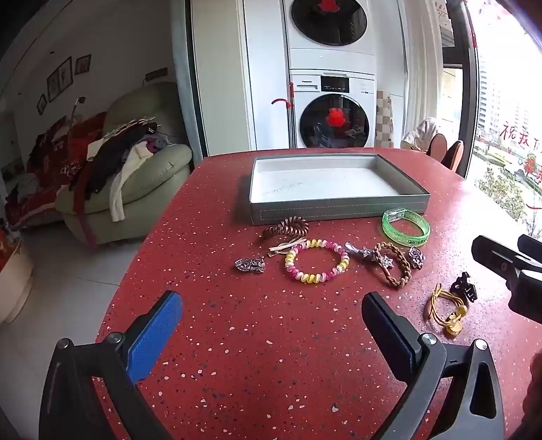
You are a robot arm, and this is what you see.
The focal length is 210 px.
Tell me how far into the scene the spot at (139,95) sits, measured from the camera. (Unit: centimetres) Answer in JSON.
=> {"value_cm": 124.8}
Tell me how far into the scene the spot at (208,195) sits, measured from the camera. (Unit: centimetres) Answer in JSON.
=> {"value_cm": 40.6}
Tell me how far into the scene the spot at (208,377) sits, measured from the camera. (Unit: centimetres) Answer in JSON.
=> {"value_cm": 13.3}
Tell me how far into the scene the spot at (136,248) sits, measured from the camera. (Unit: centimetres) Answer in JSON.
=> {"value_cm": 115.5}
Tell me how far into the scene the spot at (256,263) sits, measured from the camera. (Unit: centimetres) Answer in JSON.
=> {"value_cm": 23.3}
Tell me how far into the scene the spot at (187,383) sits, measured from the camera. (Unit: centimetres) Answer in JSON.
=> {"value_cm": 12.6}
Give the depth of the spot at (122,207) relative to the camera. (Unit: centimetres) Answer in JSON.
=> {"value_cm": 91.9}
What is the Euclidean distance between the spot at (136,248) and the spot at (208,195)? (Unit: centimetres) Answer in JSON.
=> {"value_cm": 106.8}
